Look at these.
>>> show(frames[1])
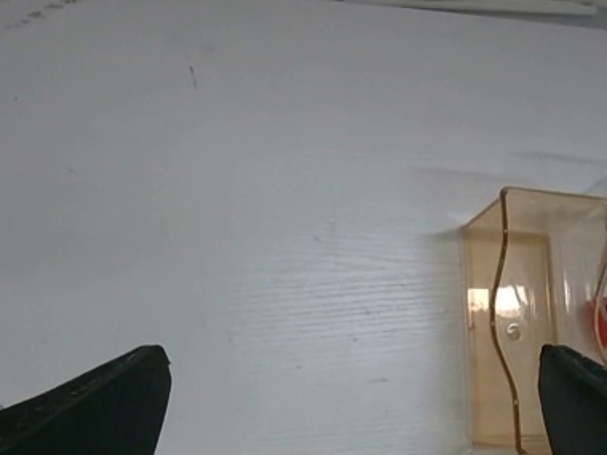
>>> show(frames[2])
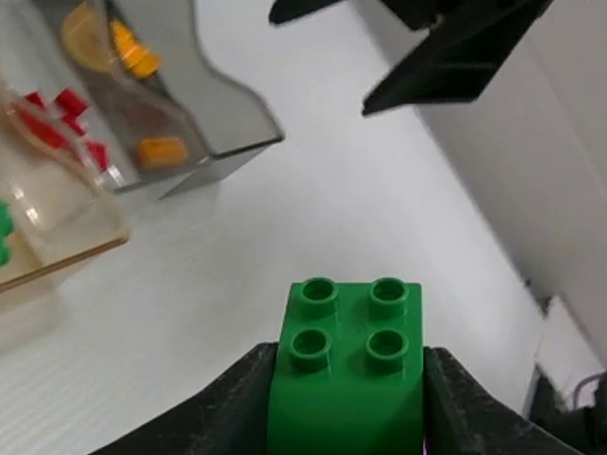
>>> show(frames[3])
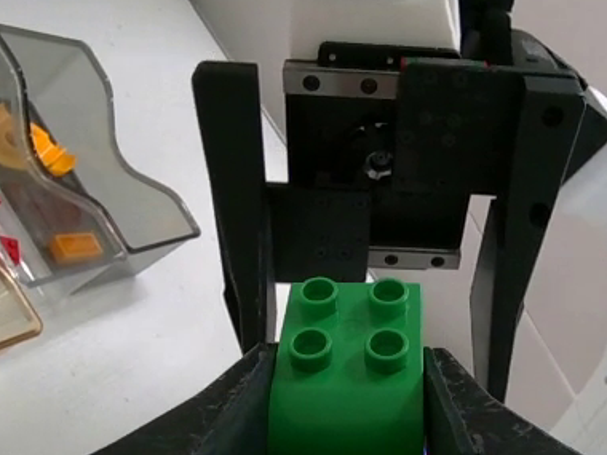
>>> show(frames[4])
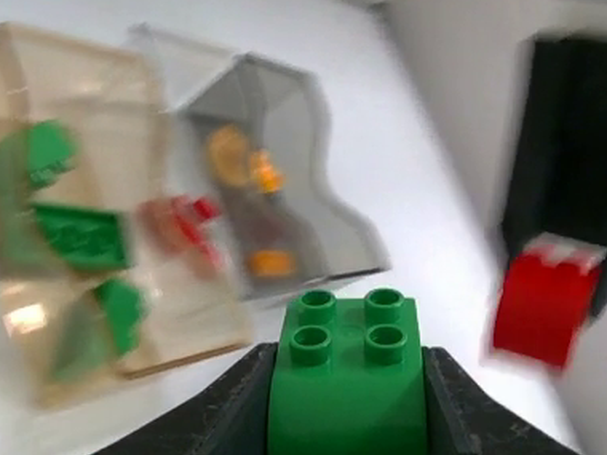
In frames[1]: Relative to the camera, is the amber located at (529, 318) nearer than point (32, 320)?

no

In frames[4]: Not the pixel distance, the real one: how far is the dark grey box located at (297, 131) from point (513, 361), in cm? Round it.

About 29 centimeters.

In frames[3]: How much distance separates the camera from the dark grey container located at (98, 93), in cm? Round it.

I'd estimate 47 centimeters.

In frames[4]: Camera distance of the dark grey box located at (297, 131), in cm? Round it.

Roughly 49 centimeters.

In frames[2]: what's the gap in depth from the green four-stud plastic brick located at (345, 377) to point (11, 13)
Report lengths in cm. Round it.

Approximately 29 centimeters.

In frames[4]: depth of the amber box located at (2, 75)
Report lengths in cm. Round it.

Maybe 29 centimeters.

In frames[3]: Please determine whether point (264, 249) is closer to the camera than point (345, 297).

no

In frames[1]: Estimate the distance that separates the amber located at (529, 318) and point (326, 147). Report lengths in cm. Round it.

Approximately 18 centimeters.

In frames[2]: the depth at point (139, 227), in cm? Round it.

Close to 40 centimeters.

